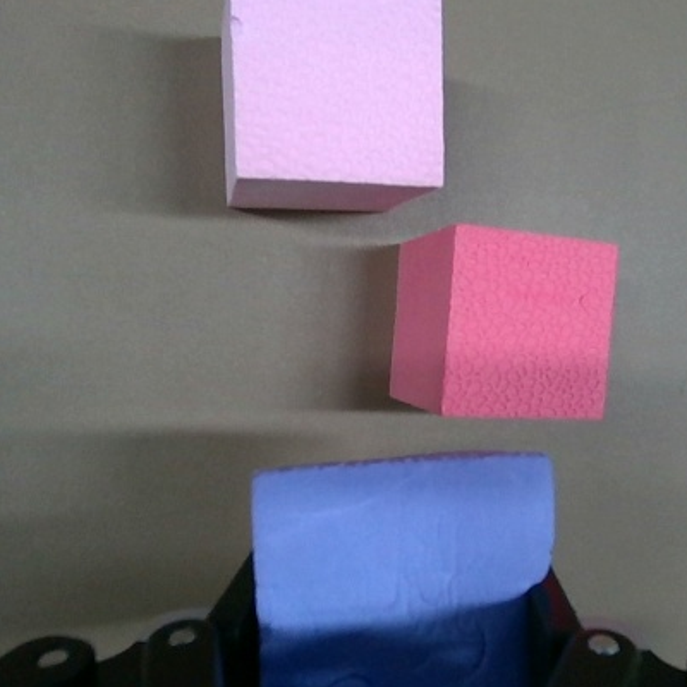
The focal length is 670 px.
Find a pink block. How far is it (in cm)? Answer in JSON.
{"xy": [504, 313], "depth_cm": 21.0}
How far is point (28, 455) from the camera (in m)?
0.216
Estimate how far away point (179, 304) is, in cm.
23.0
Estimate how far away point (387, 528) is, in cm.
12.5
